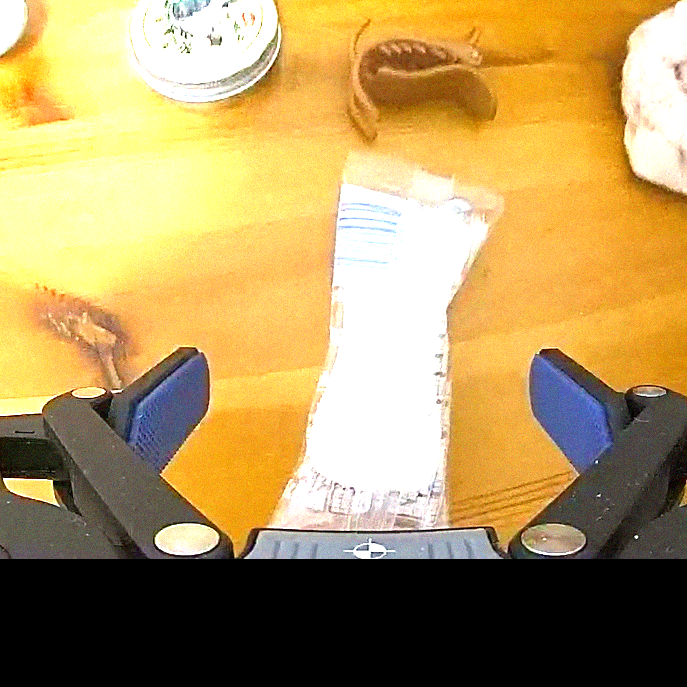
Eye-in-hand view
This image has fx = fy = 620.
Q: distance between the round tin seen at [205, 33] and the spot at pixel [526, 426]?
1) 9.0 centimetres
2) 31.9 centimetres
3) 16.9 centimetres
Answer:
3
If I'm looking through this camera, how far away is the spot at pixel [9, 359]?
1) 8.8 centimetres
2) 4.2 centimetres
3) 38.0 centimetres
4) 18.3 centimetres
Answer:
4
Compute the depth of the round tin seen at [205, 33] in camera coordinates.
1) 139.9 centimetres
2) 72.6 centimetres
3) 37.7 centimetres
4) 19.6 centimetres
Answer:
4
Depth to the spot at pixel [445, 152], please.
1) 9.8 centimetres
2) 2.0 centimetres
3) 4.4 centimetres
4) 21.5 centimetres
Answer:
4
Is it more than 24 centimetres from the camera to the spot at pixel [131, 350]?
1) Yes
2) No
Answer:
2
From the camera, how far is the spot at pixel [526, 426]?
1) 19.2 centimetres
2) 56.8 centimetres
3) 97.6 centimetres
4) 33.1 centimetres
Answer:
1
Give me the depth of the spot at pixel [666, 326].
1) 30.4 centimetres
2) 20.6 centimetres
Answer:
2
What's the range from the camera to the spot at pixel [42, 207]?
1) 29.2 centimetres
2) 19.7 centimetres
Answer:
2
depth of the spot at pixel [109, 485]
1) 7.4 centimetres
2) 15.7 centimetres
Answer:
1
